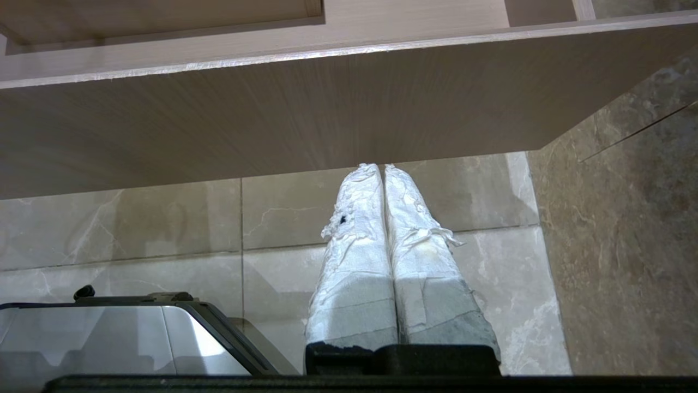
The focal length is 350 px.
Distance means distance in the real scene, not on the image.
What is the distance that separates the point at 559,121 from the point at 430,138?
14.6 cm

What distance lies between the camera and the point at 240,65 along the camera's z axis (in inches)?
9.85

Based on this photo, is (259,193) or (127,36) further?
(259,193)

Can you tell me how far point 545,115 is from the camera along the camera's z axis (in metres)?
0.382

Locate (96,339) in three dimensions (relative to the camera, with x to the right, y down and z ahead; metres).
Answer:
(-0.295, 0.164, 0.412)

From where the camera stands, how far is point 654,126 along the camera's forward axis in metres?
0.410

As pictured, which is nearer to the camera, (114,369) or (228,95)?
(228,95)

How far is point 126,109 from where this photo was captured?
0.292 meters

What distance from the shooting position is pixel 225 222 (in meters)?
0.667

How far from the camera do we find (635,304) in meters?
0.463

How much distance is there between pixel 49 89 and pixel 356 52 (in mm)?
224

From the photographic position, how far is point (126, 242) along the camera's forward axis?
667mm

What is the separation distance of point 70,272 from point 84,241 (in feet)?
0.194

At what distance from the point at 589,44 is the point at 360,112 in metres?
0.187

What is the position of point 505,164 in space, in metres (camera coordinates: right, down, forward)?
(0.301, -0.067, 0.679)

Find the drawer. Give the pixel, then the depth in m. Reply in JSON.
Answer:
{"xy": [272, 120], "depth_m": 0.335}

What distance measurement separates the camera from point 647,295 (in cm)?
44.2

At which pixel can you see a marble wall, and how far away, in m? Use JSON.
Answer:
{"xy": [626, 230], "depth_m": 0.464}

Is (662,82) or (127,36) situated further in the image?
(127,36)
